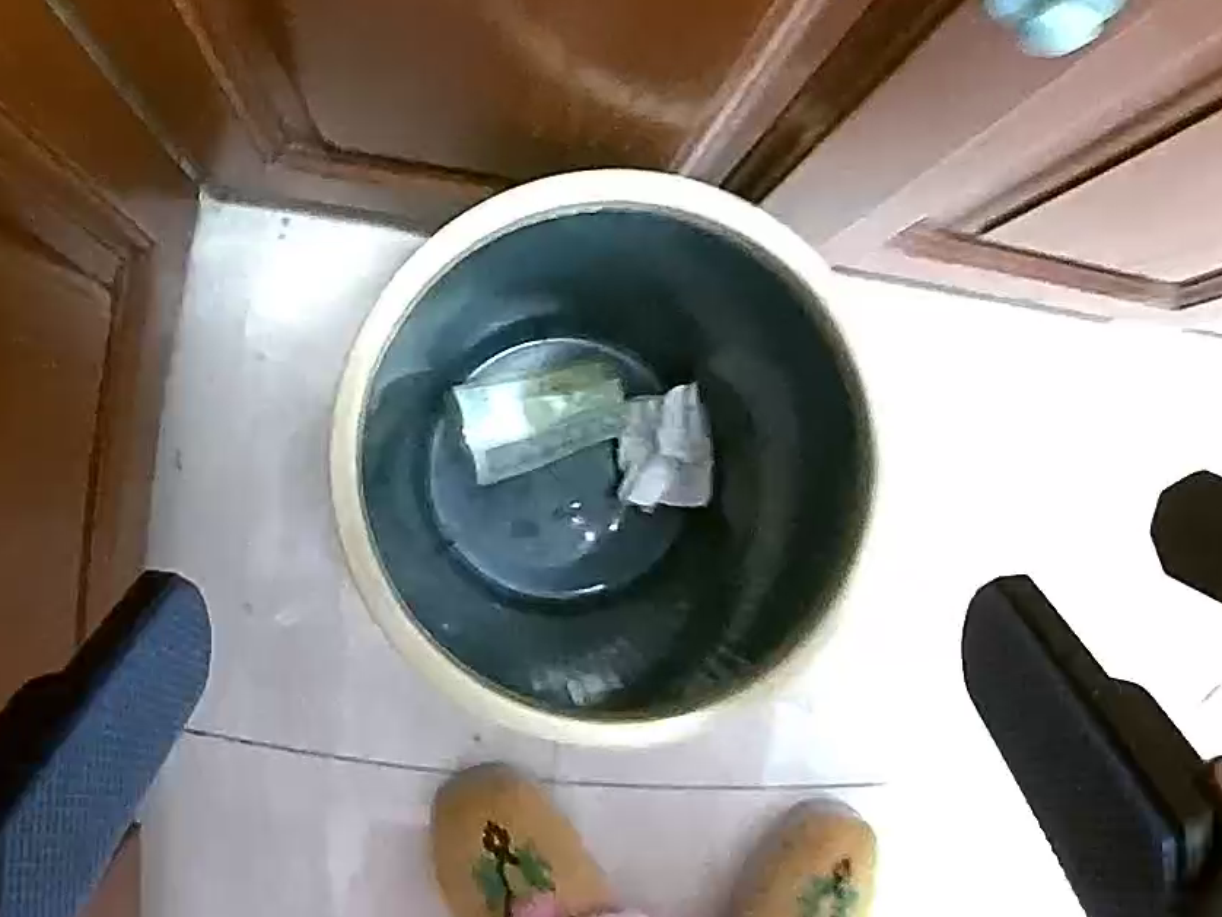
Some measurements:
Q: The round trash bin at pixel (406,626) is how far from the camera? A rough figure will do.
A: 34 cm
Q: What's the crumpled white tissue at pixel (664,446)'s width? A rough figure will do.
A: 6 cm
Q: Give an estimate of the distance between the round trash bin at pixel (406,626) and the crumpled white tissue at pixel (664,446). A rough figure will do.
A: 24 cm
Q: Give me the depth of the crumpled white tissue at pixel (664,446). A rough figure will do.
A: 54 cm
